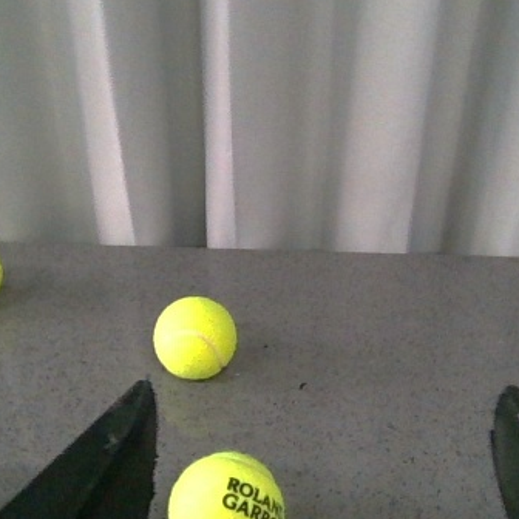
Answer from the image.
Prompt: Compute the left/right, up/down and forward/back components of the move to the ball at (224, 502), in the hand frame. Don't use digits.
Response: left three centimetres, down twenty-one centimetres, forward fifteen centimetres

